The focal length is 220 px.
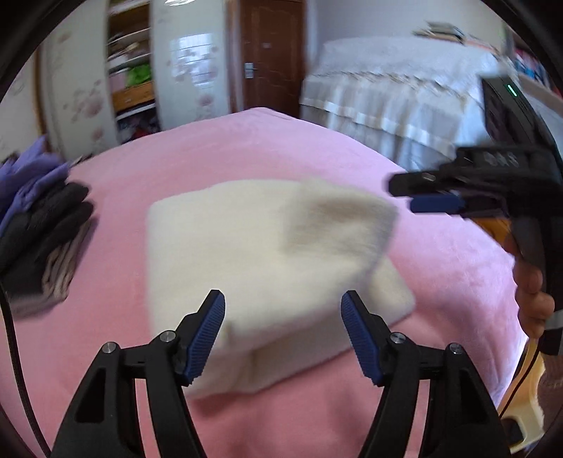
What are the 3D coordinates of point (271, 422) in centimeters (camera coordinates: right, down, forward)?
(-0.7, 16.2, 14.0)

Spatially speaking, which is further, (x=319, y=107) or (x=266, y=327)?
(x=319, y=107)

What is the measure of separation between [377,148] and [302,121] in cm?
53.4

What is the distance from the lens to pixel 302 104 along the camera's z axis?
1.772 metres

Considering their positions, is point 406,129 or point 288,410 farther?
point 406,129

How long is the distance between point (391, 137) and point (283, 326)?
4.031 feet

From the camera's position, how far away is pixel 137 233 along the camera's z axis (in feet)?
1.159

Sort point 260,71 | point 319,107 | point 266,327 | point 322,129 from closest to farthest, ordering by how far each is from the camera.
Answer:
point 266,327 → point 322,129 → point 319,107 → point 260,71

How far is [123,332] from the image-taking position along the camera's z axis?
0.206 m

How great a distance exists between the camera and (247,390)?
0.540 ft

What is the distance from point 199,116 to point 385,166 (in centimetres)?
187.2

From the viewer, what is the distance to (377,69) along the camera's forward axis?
3.123ft

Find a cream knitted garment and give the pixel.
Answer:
(253, 261)

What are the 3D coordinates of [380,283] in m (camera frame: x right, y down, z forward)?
(0.122, 0.054, 0.240)

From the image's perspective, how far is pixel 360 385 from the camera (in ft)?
0.532

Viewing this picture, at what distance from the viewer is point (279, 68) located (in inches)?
85.70

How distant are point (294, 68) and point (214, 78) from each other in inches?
52.07

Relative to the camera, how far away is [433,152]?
2.689 feet

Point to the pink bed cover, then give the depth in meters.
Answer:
(218, 148), 0.668 meters
